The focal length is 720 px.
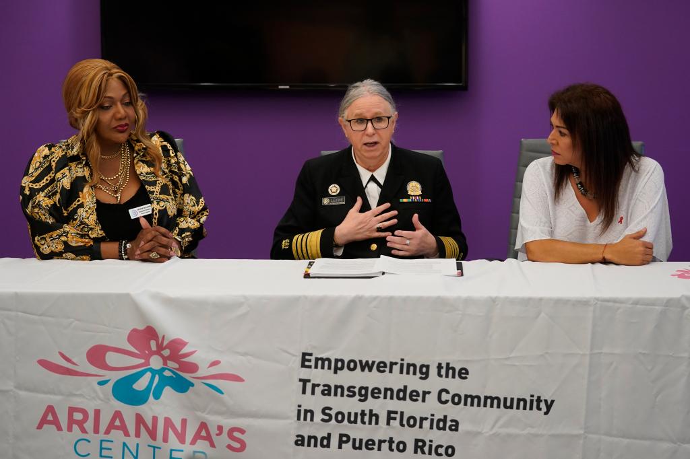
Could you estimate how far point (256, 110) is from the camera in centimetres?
428

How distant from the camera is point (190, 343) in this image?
1825mm

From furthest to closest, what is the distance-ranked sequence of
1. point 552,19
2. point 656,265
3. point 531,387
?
1. point 552,19
2. point 656,265
3. point 531,387

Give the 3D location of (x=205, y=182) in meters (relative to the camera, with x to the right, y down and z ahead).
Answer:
(-0.84, -0.29, 4.35)

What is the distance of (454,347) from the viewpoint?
179cm

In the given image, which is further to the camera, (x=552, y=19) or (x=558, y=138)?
(x=552, y=19)

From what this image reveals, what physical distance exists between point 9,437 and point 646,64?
3.68 m

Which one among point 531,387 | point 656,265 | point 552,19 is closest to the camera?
point 531,387

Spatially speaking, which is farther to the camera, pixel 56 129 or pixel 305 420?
pixel 56 129

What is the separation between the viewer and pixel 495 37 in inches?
162

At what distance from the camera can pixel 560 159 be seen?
2.46m

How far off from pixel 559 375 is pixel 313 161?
1336 mm

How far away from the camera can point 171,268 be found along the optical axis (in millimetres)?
2127

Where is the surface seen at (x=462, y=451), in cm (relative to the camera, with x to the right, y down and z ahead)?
(29, 55, 178)

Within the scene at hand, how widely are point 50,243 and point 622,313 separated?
174 centimetres

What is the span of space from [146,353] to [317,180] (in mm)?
1079

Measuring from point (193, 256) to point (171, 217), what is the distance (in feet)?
0.56

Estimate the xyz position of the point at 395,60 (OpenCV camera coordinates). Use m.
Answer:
(0.29, -0.97, 4.10)

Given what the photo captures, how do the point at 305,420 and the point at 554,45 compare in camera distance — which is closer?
the point at 305,420

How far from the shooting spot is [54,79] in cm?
429

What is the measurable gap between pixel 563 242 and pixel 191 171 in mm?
1390

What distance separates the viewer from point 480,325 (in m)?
1.79

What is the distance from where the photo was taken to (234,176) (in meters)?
4.34
